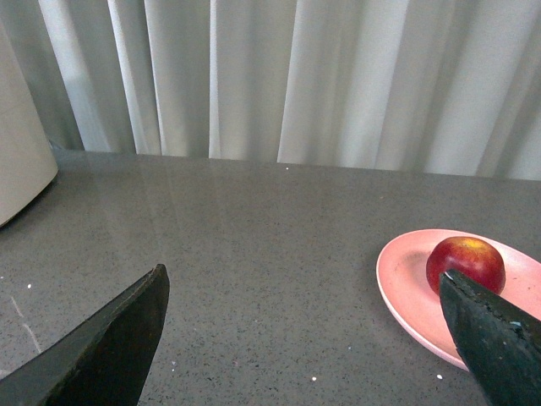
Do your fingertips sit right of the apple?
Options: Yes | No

No

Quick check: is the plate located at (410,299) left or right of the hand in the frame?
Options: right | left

right

